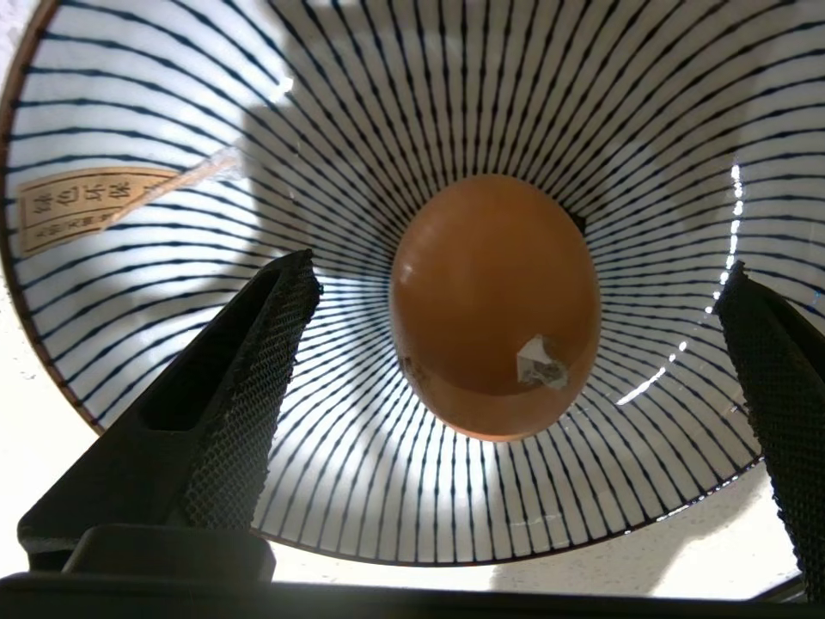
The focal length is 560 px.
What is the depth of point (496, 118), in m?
0.119
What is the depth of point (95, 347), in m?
0.125
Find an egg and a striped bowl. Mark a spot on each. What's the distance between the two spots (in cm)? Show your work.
Egg: pixel (494, 304), depth ~ 9.7 cm
Striped bowl: pixel (816, 128), depth ~ 11.4 cm
Difference across the image ~ 7.6 cm
Depth difference = 11.4 - 9.7 = 1.7 cm
Total distance = sqrt(difference across the image**2 + depth difference**2) = sqrt(7.6**2 + 1.7**2) = 7.8 cm
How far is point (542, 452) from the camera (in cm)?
17.7
